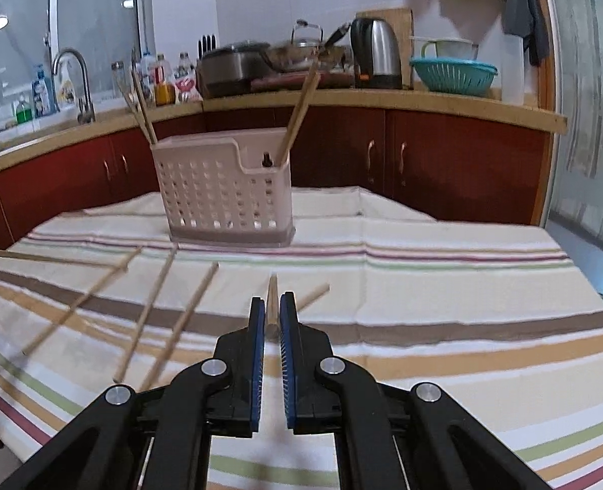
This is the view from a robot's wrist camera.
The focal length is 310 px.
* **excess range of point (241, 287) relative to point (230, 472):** 7.1in
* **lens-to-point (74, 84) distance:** 41.0in
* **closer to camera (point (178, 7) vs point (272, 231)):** Point (272, 231)
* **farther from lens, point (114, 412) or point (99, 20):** Point (99, 20)
